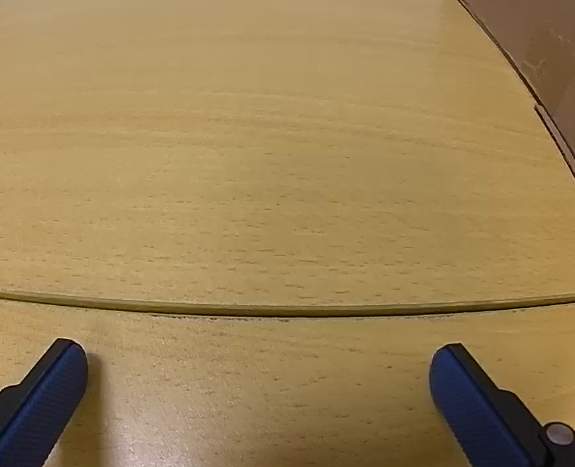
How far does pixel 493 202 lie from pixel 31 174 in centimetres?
19.7

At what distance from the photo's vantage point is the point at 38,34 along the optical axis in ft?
0.737

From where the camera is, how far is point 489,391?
0.082 m

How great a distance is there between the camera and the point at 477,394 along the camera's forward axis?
0.083 metres

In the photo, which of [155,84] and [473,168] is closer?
[473,168]

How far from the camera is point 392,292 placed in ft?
0.424

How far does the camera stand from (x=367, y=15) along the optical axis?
0.245 metres

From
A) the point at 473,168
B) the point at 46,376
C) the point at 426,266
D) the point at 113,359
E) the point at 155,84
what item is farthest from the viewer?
the point at 155,84

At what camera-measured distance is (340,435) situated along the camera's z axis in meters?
0.103

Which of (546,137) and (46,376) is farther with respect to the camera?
(546,137)

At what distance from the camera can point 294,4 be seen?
24.8 centimetres

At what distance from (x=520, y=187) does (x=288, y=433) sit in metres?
0.141

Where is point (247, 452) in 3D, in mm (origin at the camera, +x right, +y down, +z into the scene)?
(-10, 60, 98)

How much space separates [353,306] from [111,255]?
0.271ft

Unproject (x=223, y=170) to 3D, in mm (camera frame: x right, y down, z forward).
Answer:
(-25, -24, 155)

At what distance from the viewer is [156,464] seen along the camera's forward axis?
0.094 meters

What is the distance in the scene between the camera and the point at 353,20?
0.786ft

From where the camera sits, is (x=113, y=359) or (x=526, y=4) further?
(x=526, y=4)

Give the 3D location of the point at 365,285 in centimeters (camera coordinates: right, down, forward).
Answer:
(2.6, 1.7, 13.0)

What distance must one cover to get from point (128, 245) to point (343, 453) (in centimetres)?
9.6

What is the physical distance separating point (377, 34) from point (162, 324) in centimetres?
21.2

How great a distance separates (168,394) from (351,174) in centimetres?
10.5

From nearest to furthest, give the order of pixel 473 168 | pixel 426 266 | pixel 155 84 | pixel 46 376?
pixel 46 376, pixel 426 266, pixel 473 168, pixel 155 84
